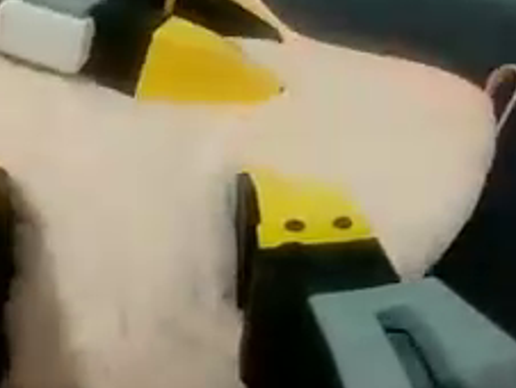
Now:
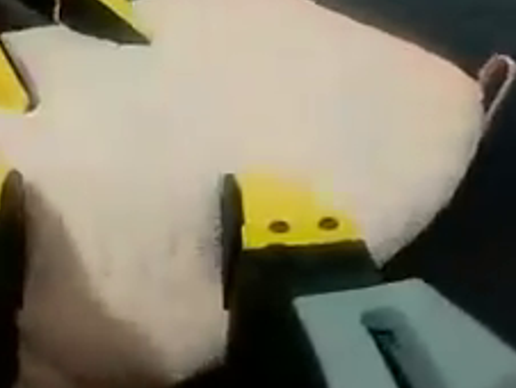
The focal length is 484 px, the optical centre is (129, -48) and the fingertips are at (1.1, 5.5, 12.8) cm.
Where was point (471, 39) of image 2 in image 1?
[470, 53]
